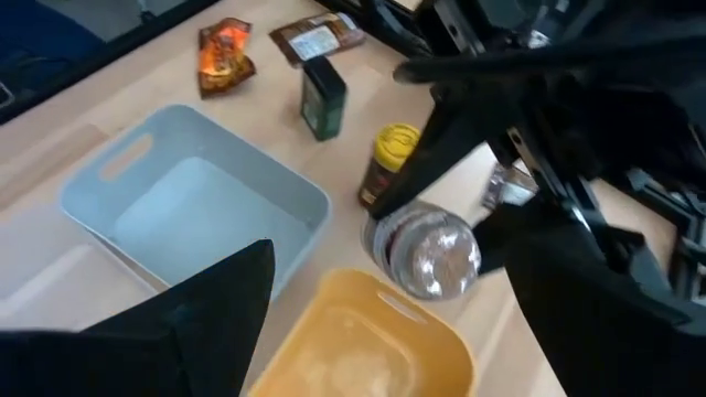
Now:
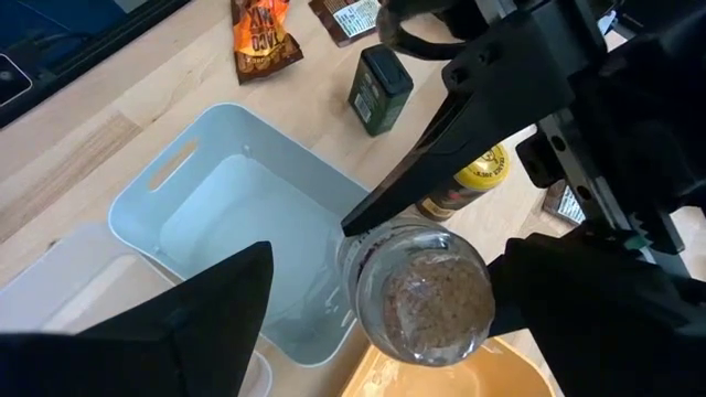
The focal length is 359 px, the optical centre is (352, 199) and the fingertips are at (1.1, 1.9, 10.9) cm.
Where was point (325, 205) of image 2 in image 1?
[274, 201]
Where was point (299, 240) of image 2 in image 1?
[247, 232]
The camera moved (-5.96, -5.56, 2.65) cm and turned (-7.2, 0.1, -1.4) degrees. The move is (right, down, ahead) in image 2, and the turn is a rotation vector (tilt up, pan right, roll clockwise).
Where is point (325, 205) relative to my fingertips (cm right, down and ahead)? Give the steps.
In image 1: (274, 201)
Lens distortion: small
Without the rotation = (274, 201) rotated by (7.2, -0.1, 1.4) degrees = (273, 154)
Shift in x = 273 - 325 = -52 px
Pixels from centre = 273 - 352 = -79 px
Depth = (focal length · move right - pixels from centre · move ahead) / shift = (359 · (-5.96) - (-79) · 2.65) / (-52) = (-2139.64 - (-209.35)) / (-52) = -1930.29 / (-52) = 37.1 cm
Right of the camera = (x - centre x) · depth / focal length = (325 - 352) · 37.1 / 359 = -2.8 cm
Down from the camera = (y - centre y) · depth / focal length = (205 - 199) · 37.1 / 359 = 0.6 cm
Offset = (right, down, depth) - fingertips = (-2.8, 0.6, 37.1) - (1.1, 1.9, 10.9) = (-3.9, -1.3, 26.2) cm
Between the fingers? no
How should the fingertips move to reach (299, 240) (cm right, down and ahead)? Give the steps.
In image 1: (247, 232)
Lens distortion: small
Without the rotation = (247, 232) rotated by (7.2, -0.1, 1.4) degrees = (246, 184)
Shift in y = 184 - 240 = -56 px
Pixels from centre = 184 - 199 = -15 px
Depth = (focal length · move down - pixels from centre · move ahead) / shift = (359 · (-5.56) - (-15) · 2.65) / (-56) = (-1996.04 - (-39.75)) / (-56) = -1956.29 / (-56) = 34.9 cm
Right of the camera = (x - centre x) · depth / focal length = (299 - 352) · 34.9 / 359 = -5.2 cm
Down from the camera = (y - centre y) · depth / focal length = (240 - 199) · 34.9 / 359 = 4.0 cm
Offset = (right, down, depth) - fingertips = (-5.2, 4.0, 34.9) - (1.1, 1.9, 10.9) = (-6.3, 2.1, 24.0) cm
Between the fingers? no
